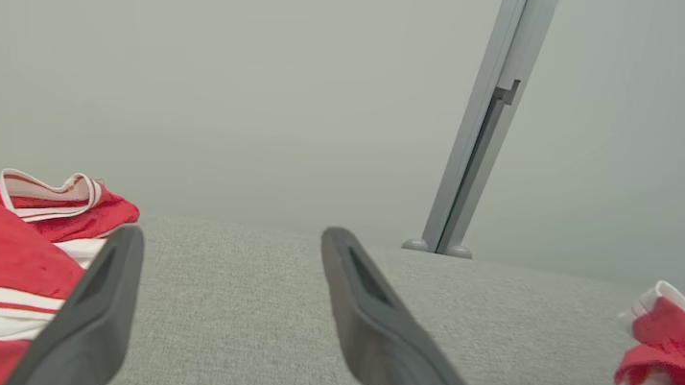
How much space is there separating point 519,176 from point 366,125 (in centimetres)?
24.5

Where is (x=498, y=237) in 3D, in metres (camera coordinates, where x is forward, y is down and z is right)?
(0.802, 0.073, 0.241)

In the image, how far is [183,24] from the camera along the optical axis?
621mm

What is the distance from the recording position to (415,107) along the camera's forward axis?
702mm

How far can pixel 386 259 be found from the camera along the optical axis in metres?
0.448

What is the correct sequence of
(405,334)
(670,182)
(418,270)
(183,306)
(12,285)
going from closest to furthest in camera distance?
(405,334) → (12,285) → (183,306) → (418,270) → (670,182)

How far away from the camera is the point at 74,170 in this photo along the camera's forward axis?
2.199 ft

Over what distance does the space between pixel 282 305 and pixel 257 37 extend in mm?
436

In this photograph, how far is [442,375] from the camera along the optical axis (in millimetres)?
72

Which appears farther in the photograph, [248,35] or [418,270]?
[248,35]

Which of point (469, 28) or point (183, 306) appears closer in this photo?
point (183, 306)

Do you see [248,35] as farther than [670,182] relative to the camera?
No

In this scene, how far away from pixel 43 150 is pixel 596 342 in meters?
0.728

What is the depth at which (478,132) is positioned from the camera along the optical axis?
28.92 inches

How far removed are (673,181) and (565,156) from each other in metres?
0.173

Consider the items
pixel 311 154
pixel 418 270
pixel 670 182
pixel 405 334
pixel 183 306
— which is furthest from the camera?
pixel 670 182

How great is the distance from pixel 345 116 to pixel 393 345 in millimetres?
634

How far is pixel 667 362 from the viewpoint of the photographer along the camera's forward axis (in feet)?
0.758

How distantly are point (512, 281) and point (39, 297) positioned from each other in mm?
386

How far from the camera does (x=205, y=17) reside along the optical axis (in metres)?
0.621

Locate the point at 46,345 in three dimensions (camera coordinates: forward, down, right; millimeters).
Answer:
(65, 24, -45)

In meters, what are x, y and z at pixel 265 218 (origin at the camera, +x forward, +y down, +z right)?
(0.741, 0.041, -0.123)

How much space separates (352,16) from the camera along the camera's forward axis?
2.121ft
